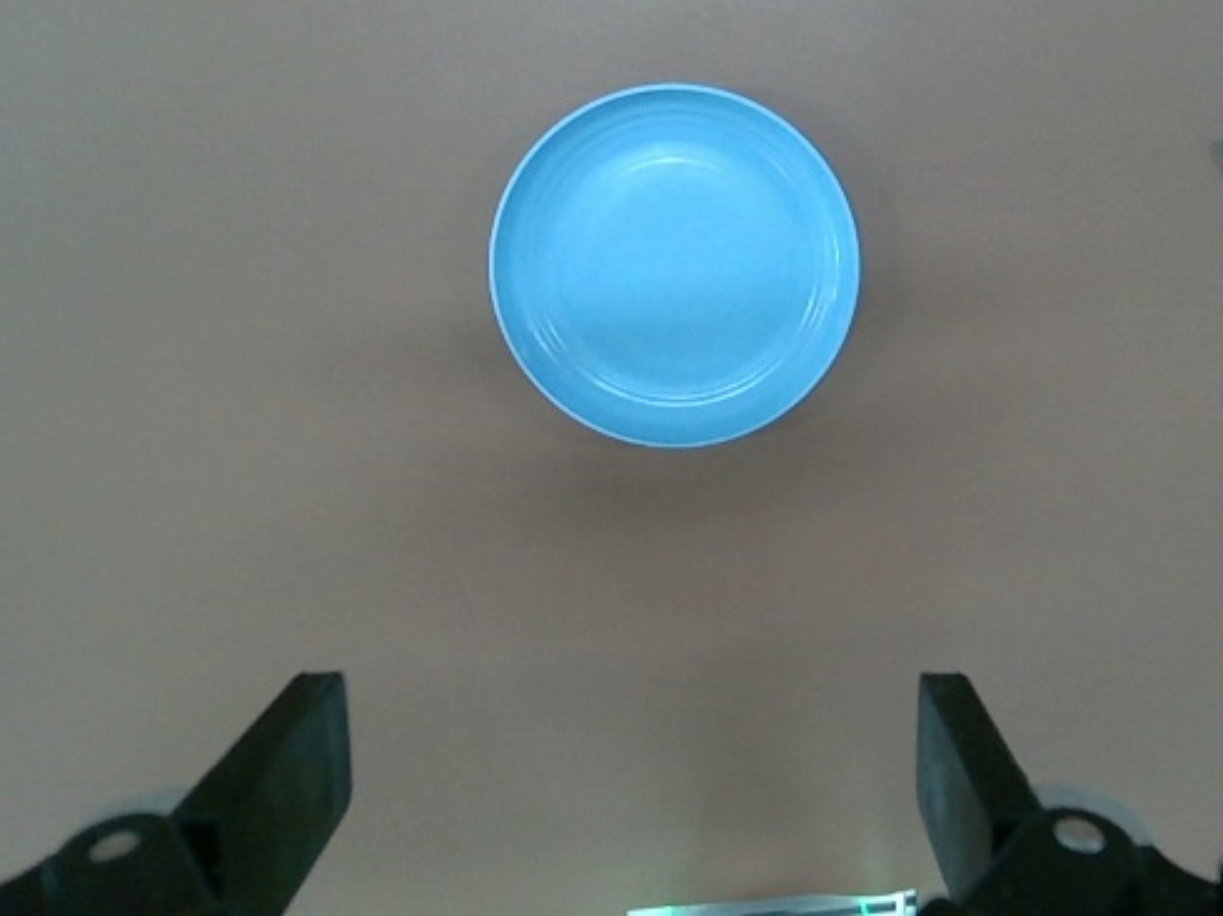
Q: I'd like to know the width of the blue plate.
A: about 20 cm
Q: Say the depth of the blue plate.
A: about 53 cm
